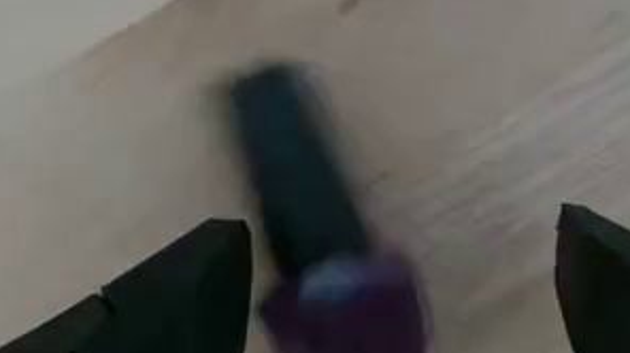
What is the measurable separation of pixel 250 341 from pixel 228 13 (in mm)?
54

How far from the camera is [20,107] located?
0.114 m

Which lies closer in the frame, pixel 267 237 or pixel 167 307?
pixel 167 307

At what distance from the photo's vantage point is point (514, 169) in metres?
0.115

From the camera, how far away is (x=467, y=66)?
0.114 m

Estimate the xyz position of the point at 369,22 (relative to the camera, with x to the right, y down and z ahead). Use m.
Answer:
(0.009, -0.026, 0.114)

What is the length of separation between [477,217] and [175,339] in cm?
6.0

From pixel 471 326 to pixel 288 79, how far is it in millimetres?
50

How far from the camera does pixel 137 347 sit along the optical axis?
0.065 m

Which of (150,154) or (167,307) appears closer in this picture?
(167,307)

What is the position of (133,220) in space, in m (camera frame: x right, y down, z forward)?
(-0.030, 0.007, 0.115)

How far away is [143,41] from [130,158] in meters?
0.020

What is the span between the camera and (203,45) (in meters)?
0.114

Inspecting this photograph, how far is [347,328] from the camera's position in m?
0.105

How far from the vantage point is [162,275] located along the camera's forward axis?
0.081 m

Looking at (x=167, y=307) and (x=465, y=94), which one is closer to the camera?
(x=167, y=307)

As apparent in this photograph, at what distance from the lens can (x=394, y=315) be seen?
0.106 metres

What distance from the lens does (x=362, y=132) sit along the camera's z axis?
0.376ft

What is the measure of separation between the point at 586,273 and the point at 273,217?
0.047m

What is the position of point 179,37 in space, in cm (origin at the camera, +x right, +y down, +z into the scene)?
(-2.3, -2.3, 11.4)

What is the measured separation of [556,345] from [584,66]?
1.84 inches
